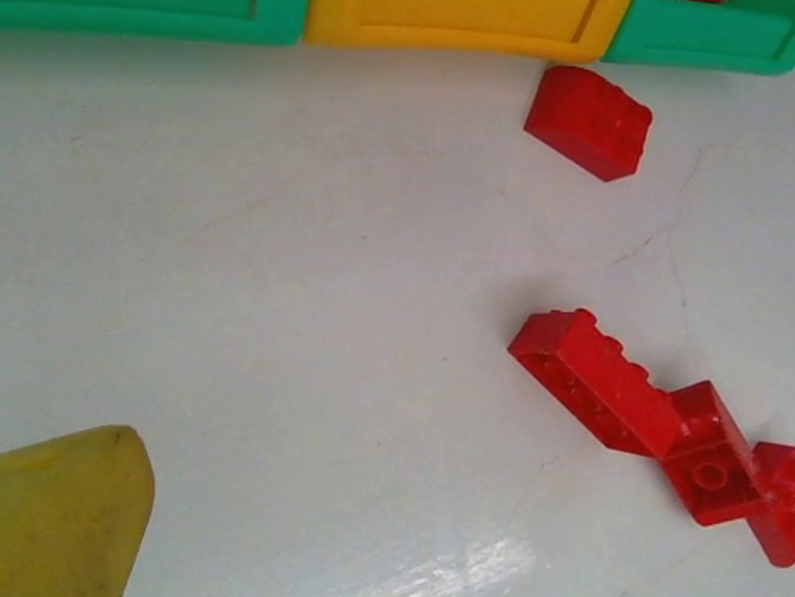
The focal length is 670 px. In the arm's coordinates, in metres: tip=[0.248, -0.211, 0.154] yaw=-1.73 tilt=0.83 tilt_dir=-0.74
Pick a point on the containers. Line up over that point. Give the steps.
Containers: pixel (453, 9)
Where the gripper would land: (256, 405)
Gap right in the picture ≈ 0.047 m
Gap up in the picture ≈ 0.128 m
Picture right, in the arm's axes = (cos(yaw), sin(yaw)) = (cos(-1.73), sin(-1.73)) = (-0.159, -0.987)
Picture up, in the arm's axes = (-sin(yaw), cos(yaw)) = (0.987, -0.159)
Move = gap right · picture right + gap up · picture up = 0.047 · (-0.159, -0.987) + 0.128 · (0.987, -0.159) = (0.119, -0.067) m
Target = tip + move = (0.248, -0.211) + (0.119, -0.067) = (0.367, -0.278) m
Length of the move = √(0.119² + (-0.067)²) = 0.137 m
Lined up before moving (within 0.02 m)? 0.137 ≥ 0.02, so no
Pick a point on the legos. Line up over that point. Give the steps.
Legos: pixel (589, 121)
Where the gripper would land: (256, 405)
Gap right in the picture ≈ 0.121 m
Gap up in the picture ≈ 0.109 m
Picture right, in the arm's axes = (cos(yaw), sin(yaw)) = (cos(-1.73), sin(-1.73)) = (-0.159, -0.987)
Picture up, in the arm's axes = (-sin(yaw), cos(yaw)) = (0.987, -0.159)
Move = gap right · picture right + gap up · picture up = 0.121 · (-0.159, -0.987) + 0.109 · (0.987, -0.159) = (0.088, -0.137) m
Target = tip + move = (0.248, -0.211) + (0.088, -0.137) = (0.336, -0.348) m
Length of the move = √(0.088² + (-0.137)²) = 0.163 m
Lined up before moving (within 0.02 m)? 0.163 ≥ 0.02, so no
